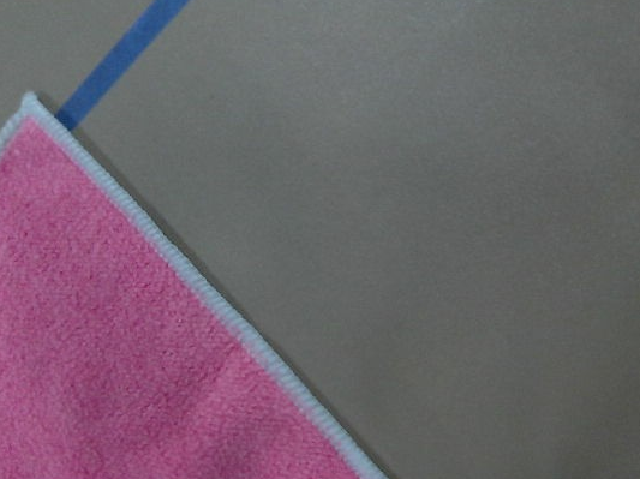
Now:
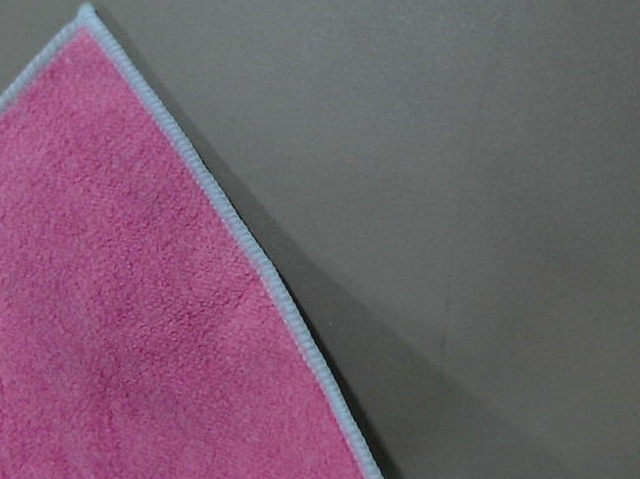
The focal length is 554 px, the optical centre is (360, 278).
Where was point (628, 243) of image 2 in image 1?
out of view
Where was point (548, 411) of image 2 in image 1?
out of view
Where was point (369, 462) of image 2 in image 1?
moved
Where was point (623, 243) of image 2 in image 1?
out of view
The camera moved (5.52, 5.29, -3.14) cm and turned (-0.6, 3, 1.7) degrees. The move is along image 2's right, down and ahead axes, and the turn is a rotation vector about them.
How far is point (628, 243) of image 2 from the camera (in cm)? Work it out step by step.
In image 1: out of view, so can't triangulate
Depth ≈ 17.2 cm
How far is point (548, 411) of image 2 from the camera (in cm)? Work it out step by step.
In image 1: out of view, so can't triangulate
Depth ≈ 18.1 cm
